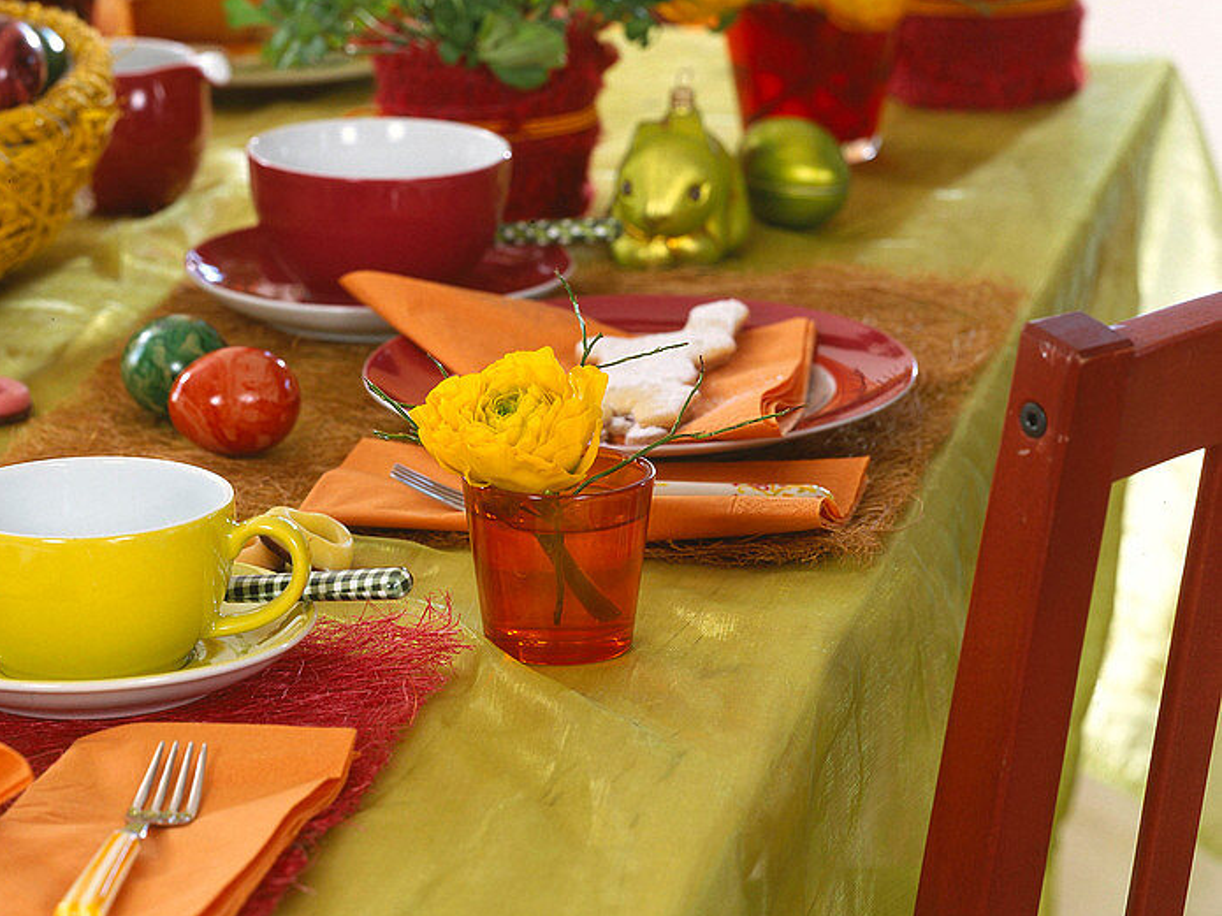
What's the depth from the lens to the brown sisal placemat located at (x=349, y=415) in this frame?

1323 mm.

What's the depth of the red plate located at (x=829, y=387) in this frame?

1294 mm.

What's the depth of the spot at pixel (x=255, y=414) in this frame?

1270 mm.

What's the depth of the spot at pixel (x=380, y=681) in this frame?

1087 mm.

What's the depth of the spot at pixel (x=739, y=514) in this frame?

1186 mm.

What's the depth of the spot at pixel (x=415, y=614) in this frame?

1140 mm.

